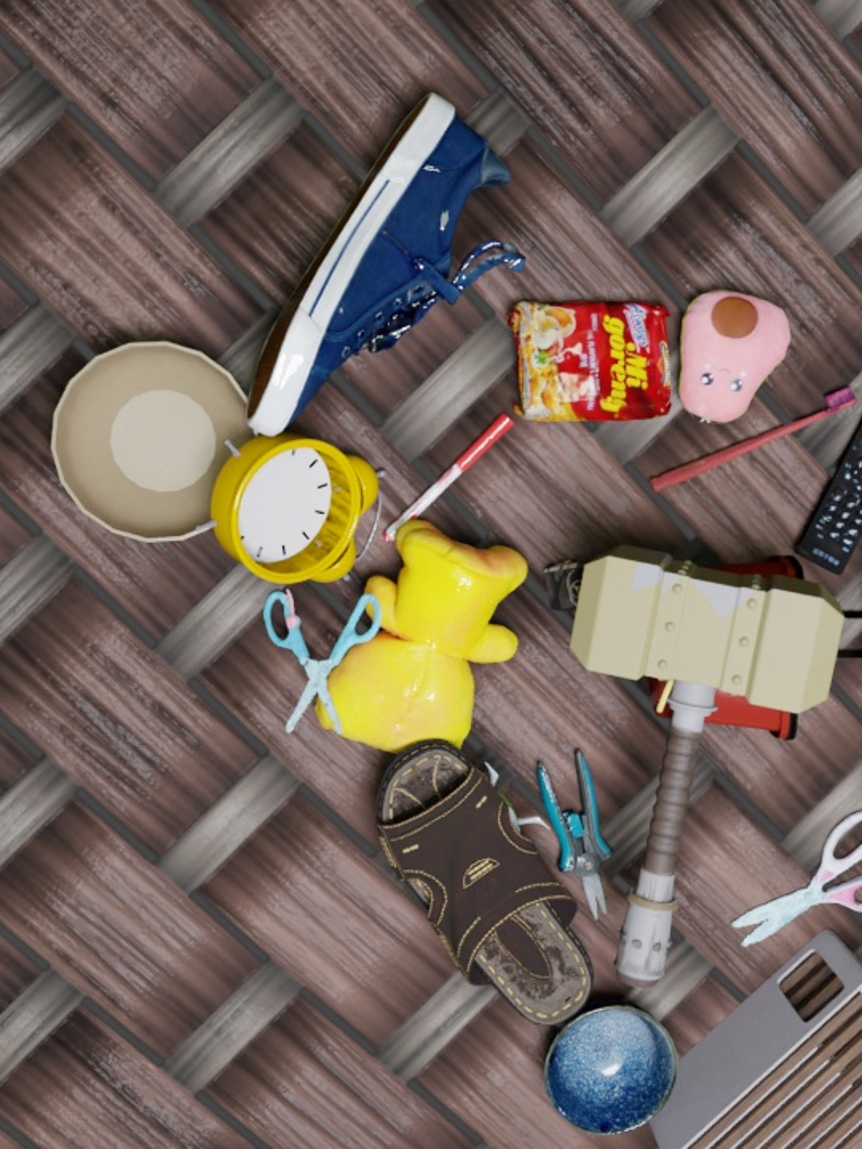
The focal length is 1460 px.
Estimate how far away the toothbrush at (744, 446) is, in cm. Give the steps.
Edge pixels: (653, 489), (854, 394)
Real size across the line of sight ~ 18.6 cm
Size in pixels = sqrt((854 - 653)**2 + (489 - 394)**2) = 222 px
Distance = focal length * real size / size in pixels = 1460 * 18.6 / 222 = 122.3 cm
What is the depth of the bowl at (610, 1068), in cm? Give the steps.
Edge pixels: (544, 1068), (677, 1068)
Real size across the line of sight ~ 11.4 cm
Size in pixels = 677 - 544 = 133 px
Distance = focal length * real size / size in pixels = 1460 * 11.4 / 133 = 125.1 cm
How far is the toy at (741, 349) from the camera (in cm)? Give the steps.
Edge pixels: (727, 290), (727, 422)
Real size across the line of sight ~ 10.8 cm
Size in pixels = 422 - 290 = 132 px
Distance = focal length * real size / size in pixels = 1460 * 10.8 / 132 = 119.5 cm
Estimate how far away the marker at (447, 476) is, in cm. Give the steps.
Edge pixels: (510, 415), (385, 541)
Real size across the line of sight ~ 14.4 cm
Size in pixels = sqrt((510 - 385)**2 + (541 - 415)**2) = 177 px
Distance = focal length * real size / size in pixels = 1460 * 14.4 / 177 = 118.8 cm
